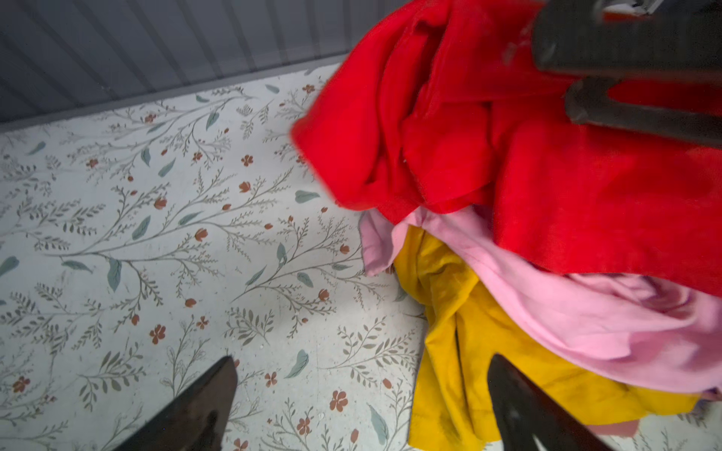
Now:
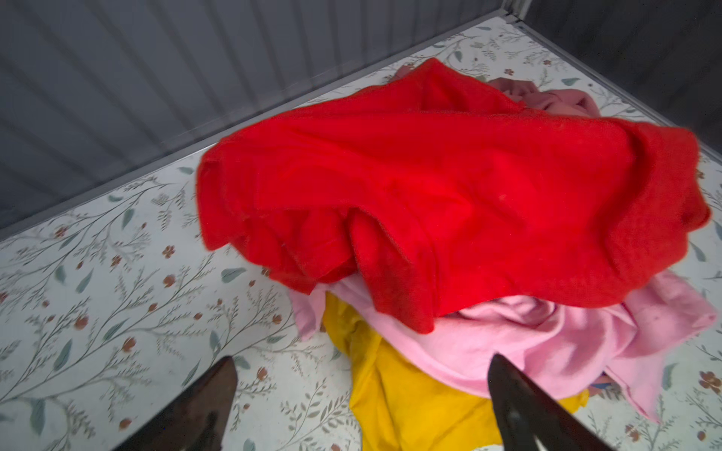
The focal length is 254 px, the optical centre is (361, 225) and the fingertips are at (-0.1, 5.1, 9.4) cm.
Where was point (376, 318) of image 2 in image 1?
[477, 260]
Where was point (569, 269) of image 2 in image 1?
out of view
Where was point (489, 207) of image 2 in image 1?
[661, 163]
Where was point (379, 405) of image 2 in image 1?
[452, 350]
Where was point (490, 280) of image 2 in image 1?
[625, 249]
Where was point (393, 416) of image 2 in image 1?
[465, 366]
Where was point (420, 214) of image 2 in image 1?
[580, 153]
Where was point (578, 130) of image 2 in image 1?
out of view
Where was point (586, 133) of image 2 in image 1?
out of view
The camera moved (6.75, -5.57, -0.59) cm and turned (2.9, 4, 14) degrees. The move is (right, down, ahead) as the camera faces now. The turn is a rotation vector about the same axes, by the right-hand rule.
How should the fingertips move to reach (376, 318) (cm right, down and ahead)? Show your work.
Same point in image 1: (477, 260)
Lens distortion: small
With the camera's turn undone = (477, 260) rotated by (-2.9, -4, -14) degrees = (463, 245)
Shift in x = 463 - 376 = 87 px
Pixels from centre = 463 - 361 = 102 px
Depth = (focal length * move right - pixels from centre * move ahead) / shift = (254 * 6.75 - 102 * (-0.59)) / 87 = (1714.5 - (-60.18)) / 87 = 1774.68 / 87 = 20.4 cm
Right of the camera ≈ 1.2 cm
Down from the camera ≈ 6.9 cm
From the fingertips = (right, down, depth) - fingertips = (1.2, 6.9, 20.4) - (-0.1, 5.1, 9.4) = (1.3, 1.8, 11.0) cm
If I closed now, would that point be between the fingertips? no
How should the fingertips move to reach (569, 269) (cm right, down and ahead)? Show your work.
Same point in image 1: out of view, so can't triangulate
Depth by eye ≈ 16.4 cm
Right of the camera ≈ 13.5 cm
Down from the camera ≈ 2.7 cm
From the fingertips = (right, down, depth) - fingertips = (13.5, 2.7, 16.4) - (-0.1, 5.1, 9.4) = (13.6, -2.4, 7.0) cm
If I closed now, would that point be between the fingertips? no
